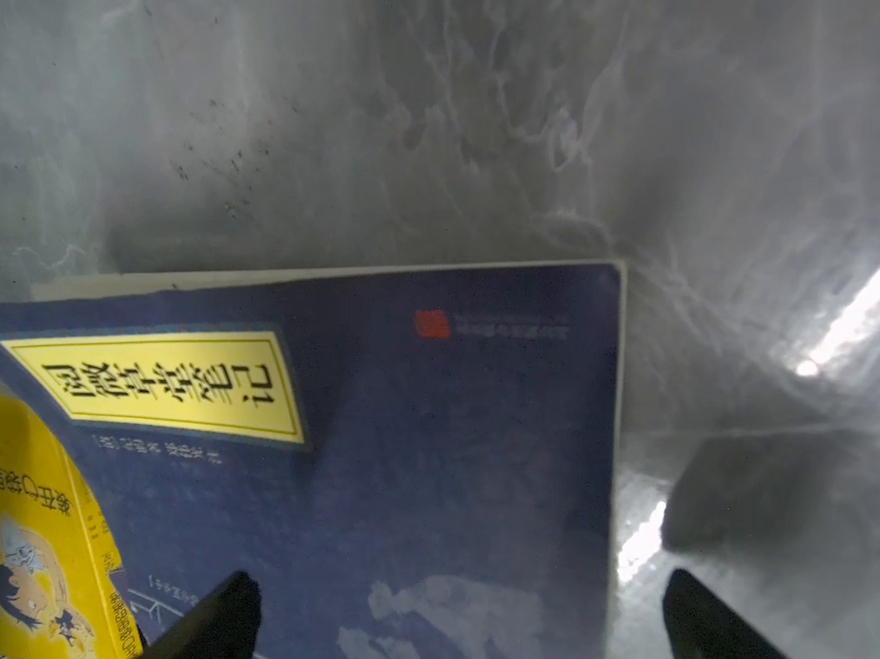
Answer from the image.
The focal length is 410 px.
(1) To get to the outermost navy book at column 345, row 433 in this view, which way must the yellow book at column 22, row 534 slide, left or right?
Solution: right
(2) Judging by depth from the camera, is the outermost navy book at column 345, row 433 farther or closer than the yellow book at column 22, row 534?
Solution: closer
(3) Say whether the yellow book at column 22, row 534 appears up or down from the outermost navy book at column 345, row 433 in the image.
Solution: down
